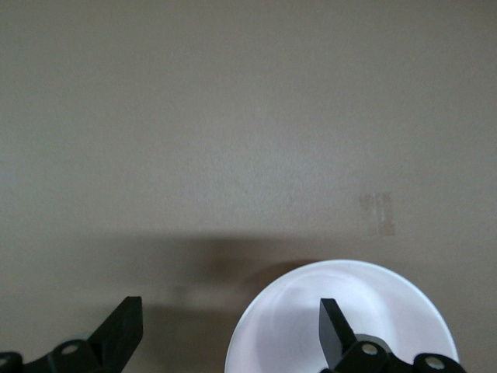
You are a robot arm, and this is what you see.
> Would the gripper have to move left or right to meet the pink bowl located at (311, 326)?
right
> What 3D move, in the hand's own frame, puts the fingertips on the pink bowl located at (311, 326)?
right: 4.9 cm, down: 2.7 cm, forward: 2.5 cm
